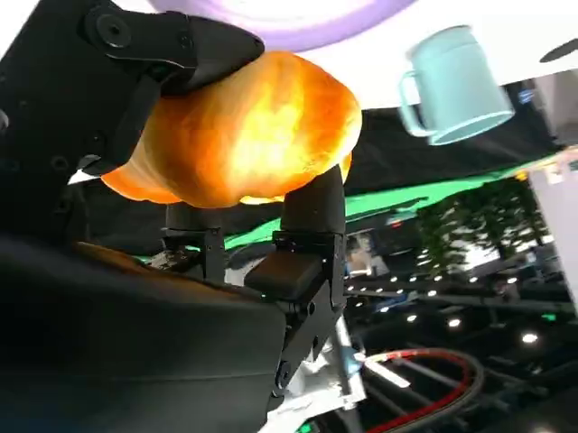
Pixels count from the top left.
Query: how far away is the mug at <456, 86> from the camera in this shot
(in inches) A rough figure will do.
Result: It's about 13 inches away.
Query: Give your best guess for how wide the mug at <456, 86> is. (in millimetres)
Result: That'd be about 93 millimetres.
